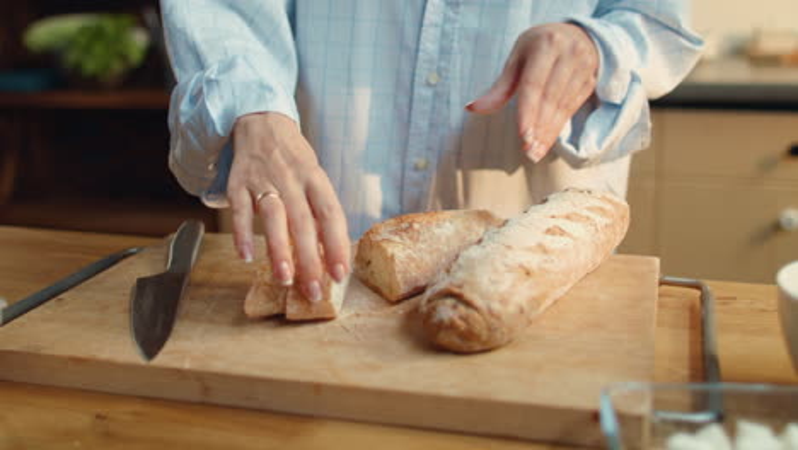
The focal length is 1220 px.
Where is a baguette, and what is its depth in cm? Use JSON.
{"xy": [520, 270], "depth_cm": 99.4}
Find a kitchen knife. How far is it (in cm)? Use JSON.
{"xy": [164, 292], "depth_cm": 106.9}
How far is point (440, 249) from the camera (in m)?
1.09
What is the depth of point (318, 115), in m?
1.33
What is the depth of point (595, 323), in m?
1.00
